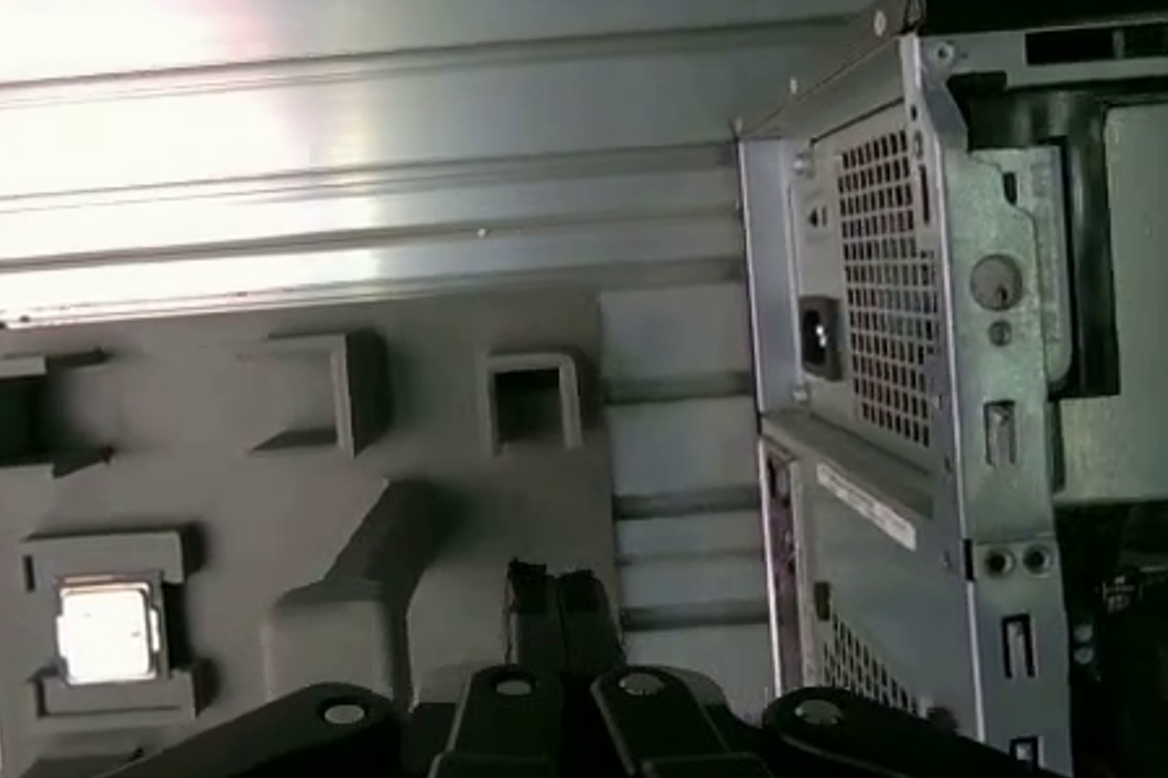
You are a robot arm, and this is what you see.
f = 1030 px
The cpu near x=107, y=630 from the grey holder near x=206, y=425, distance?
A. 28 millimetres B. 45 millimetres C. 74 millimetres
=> C
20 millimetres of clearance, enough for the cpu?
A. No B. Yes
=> A
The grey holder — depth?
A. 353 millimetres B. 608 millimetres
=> A
